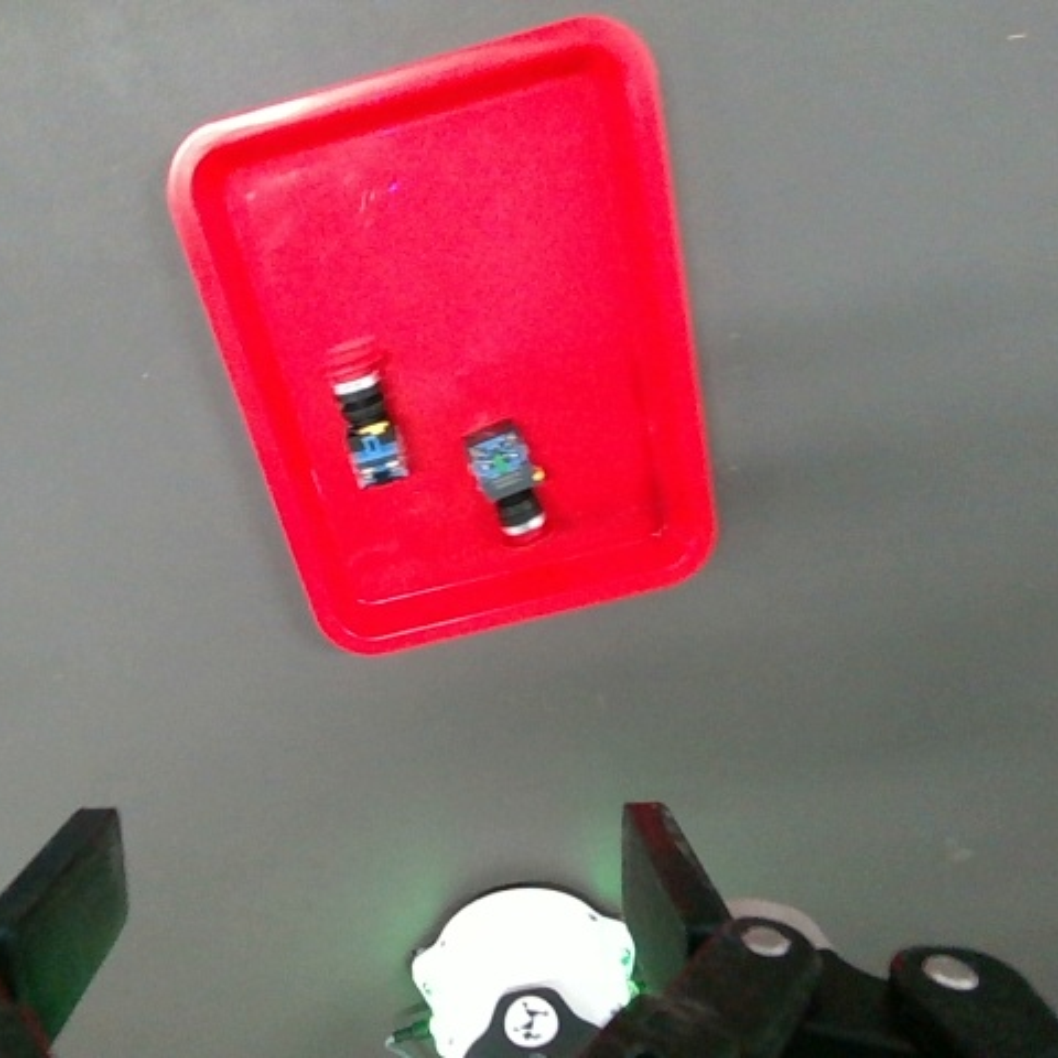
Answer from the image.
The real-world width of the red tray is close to 10.5 inches.
